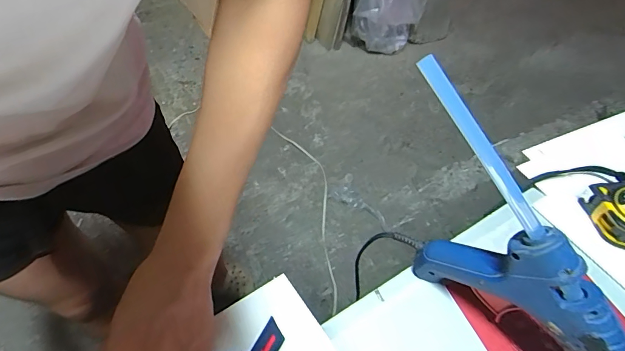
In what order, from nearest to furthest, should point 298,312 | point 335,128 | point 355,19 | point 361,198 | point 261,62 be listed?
1. point 261,62
2. point 298,312
3. point 361,198
4. point 335,128
5. point 355,19

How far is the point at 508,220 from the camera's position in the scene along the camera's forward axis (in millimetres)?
452

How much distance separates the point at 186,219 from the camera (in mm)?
314

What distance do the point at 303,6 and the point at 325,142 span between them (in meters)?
1.187

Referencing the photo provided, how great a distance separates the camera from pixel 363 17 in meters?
1.663

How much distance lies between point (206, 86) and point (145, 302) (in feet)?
0.590

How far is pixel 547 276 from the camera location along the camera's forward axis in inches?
11.98

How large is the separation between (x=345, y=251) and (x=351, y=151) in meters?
0.399

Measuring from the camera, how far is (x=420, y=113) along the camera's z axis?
5.930 ft

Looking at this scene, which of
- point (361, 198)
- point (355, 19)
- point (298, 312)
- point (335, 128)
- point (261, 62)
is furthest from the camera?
point (355, 19)

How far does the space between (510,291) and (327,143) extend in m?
1.173

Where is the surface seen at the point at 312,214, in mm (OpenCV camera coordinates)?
(-7, 122, 1282)

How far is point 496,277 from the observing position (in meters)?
0.337

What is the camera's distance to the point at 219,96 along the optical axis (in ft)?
1.020

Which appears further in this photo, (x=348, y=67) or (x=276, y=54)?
(x=348, y=67)

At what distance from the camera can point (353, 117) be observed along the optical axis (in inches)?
64.17

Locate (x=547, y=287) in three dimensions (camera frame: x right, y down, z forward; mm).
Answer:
(162, 77, 308)

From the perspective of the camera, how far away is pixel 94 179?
0.553 m

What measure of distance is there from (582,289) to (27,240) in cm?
51.0

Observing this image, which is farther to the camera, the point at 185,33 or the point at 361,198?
the point at 185,33

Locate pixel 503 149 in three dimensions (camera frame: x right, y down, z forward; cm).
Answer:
(71.5, -10.7, 161.2)

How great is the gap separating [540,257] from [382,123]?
135.4 cm

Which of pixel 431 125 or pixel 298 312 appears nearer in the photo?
pixel 298 312
